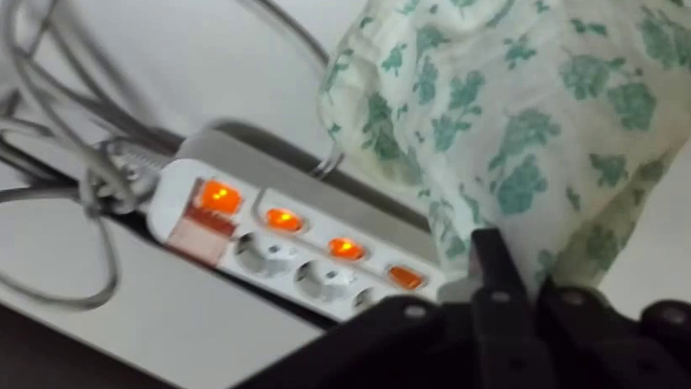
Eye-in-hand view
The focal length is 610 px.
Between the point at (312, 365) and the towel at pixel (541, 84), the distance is 10.0 centimeters.
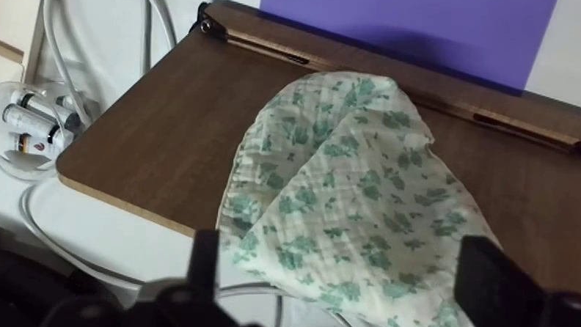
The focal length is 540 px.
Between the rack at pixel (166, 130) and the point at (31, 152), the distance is 31.7 centimeters.
